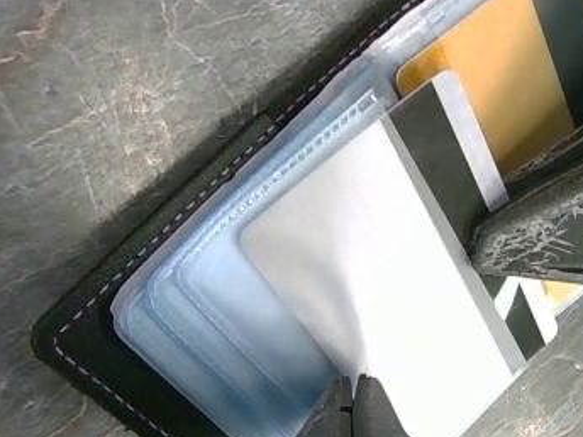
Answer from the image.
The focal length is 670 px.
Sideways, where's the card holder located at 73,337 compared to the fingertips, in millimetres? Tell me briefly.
Something like 47 millimeters left.
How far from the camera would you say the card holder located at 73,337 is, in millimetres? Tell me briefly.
Estimated at 114 millimeters.
